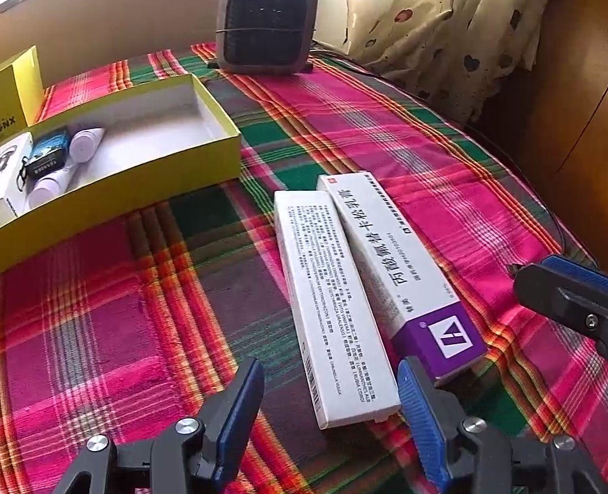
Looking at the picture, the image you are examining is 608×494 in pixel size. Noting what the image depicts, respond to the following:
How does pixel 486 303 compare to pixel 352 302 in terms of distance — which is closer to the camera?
pixel 352 302

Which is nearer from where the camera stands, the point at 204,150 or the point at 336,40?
the point at 204,150

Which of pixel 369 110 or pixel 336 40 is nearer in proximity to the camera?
pixel 369 110

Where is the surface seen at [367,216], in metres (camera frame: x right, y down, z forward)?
(0.035, -0.017, 0.173)

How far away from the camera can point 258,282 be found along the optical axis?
0.536 feet

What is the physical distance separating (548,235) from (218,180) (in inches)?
11.26

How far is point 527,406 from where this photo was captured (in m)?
0.126

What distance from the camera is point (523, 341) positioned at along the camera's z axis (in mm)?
153

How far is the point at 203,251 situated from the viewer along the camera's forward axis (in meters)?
0.172

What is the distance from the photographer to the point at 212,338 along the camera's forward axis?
0.140 meters

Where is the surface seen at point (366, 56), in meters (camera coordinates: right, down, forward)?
(0.137, -0.458, 0.652)

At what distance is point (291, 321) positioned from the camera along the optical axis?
15.1cm

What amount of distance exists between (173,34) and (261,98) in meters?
0.394

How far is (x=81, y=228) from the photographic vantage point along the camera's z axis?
0.548 ft

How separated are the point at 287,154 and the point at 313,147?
24 mm

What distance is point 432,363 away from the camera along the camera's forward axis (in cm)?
12.1

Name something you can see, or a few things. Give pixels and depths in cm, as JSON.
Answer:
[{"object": "white cardboard medicine box", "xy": [335, 300], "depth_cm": 13.6}]

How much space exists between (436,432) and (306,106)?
0.312m
